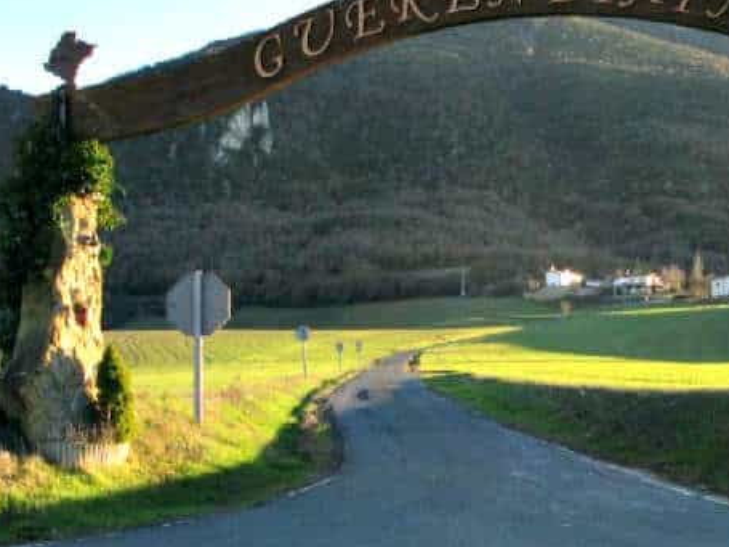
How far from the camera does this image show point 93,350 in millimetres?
14083

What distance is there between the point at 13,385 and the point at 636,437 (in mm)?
9324

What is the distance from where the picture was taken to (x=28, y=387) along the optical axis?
532 inches

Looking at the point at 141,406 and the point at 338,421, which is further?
the point at 338,421

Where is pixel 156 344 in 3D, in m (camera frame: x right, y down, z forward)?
(-10.54, 3.57, 68.30)

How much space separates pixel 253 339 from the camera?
72367 mm

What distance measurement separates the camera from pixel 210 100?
14.1 meters

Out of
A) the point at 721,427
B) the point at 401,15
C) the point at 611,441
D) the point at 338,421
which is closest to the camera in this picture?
the point at 401,15

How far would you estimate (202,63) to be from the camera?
14.2 m

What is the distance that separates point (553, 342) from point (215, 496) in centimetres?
4878

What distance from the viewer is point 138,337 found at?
72248 millimetres

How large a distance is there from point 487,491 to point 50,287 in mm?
5211

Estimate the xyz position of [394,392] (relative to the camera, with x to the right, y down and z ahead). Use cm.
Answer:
(86, 332, 3706)

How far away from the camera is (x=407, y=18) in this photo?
1350 cm

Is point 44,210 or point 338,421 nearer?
point 44,210

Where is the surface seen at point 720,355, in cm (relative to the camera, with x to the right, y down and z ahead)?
(1262, 292, 4608)

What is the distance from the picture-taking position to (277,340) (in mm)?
72197

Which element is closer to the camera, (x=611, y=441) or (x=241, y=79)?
(x=241, y=79)

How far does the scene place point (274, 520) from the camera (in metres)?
12.4

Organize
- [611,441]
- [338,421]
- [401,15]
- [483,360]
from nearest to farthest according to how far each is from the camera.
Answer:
[401,15]
[611,441]
[338,421]
[483,360]

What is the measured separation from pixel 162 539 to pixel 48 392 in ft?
9.82

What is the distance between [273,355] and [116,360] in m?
49.4

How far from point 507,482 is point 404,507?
266 cm
